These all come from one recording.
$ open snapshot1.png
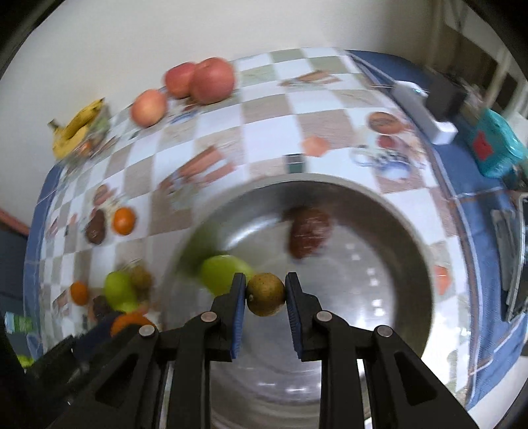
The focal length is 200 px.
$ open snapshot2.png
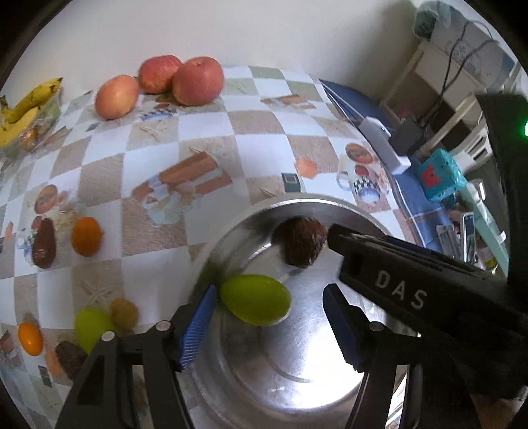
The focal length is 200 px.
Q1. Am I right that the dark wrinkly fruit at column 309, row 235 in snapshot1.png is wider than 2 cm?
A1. yes

